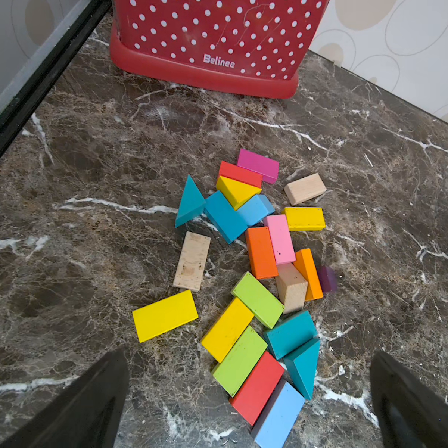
Question: Using the camera on my hand, how far up or down is the red block @ (249,400) from where I point in centimetres? Tell me briefly.
Answer: It's 17.9 centimeters down.

Question: Using the camera on my hand, how far up or down is the light-blue block @ (279,414) from where I point in centimetres? Tell me briefly.
Answer: It's 19.6 centimeters down.

Question: After a 24 centimeters push forward along its pointing axis, is the end effector still shy of the blue block @ (294,332)? Answer yes or no.
Answer: no

